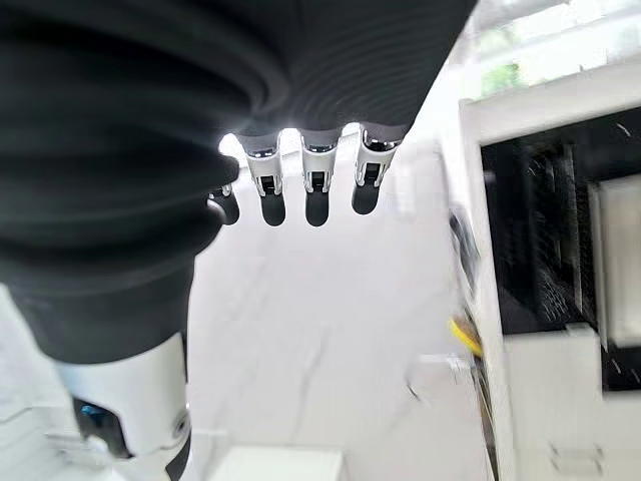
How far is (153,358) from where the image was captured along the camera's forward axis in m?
0.062

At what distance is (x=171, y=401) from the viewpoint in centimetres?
6.6

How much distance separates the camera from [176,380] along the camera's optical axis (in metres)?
0.067

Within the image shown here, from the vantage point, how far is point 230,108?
0.055 m

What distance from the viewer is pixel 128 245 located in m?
0.050

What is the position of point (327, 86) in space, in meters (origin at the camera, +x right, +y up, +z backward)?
(0.005, 0.037, -0.069)

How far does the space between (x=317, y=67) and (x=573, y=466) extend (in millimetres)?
1473

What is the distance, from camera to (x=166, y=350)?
0.063 m

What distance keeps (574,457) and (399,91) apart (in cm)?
143.2

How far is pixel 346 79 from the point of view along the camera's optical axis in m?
0.068

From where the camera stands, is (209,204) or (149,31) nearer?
(149,31)

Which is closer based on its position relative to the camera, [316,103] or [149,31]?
[149,31]

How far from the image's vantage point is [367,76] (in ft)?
0.223

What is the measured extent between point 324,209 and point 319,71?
0.444ft

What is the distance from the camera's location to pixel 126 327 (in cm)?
5.6

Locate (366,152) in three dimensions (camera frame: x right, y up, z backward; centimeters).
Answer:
(2.3, 3.9, -11.9)

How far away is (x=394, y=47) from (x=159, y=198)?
0.053 metres

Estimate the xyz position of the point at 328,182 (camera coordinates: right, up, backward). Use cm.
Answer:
(1.2, 3.7, -15.9)

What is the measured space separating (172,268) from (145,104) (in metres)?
0.027

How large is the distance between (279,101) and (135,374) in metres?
0.063
